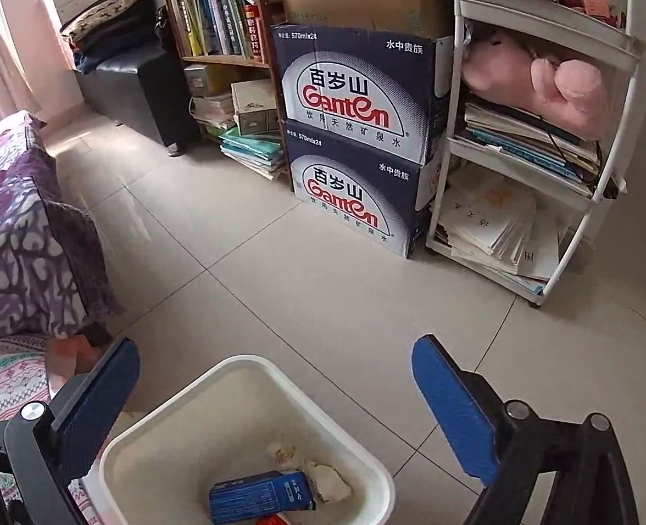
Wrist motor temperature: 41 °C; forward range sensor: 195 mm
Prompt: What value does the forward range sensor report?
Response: 195 mm

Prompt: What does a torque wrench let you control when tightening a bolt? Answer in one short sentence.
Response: It lets you control how much turning force is applied to the bolt.

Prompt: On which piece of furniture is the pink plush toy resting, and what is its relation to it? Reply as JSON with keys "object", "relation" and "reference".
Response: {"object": "pink plush toy", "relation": "on", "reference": "white shelf cart"}

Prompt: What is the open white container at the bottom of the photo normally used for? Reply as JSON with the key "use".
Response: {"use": "holding trash"}

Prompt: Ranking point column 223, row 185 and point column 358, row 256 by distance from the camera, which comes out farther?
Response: point column 223, row 185

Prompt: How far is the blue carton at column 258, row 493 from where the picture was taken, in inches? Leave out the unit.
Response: 15.6

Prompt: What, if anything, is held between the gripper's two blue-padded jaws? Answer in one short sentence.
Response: The gripper is not holding anything.

